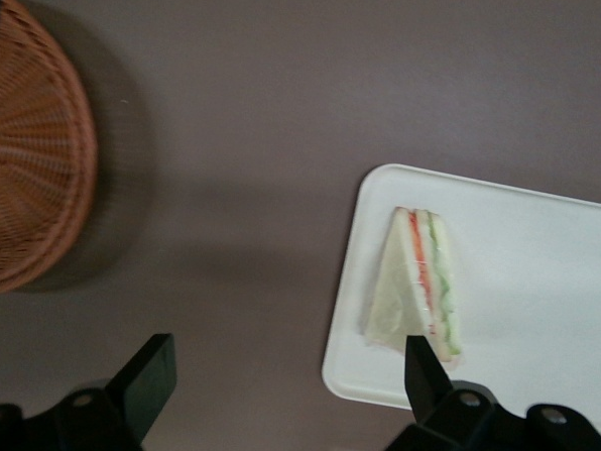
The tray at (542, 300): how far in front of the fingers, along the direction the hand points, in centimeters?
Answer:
24.3
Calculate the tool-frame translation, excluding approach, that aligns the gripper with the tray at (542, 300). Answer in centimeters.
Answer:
25.0 to the right, then 8.2 down
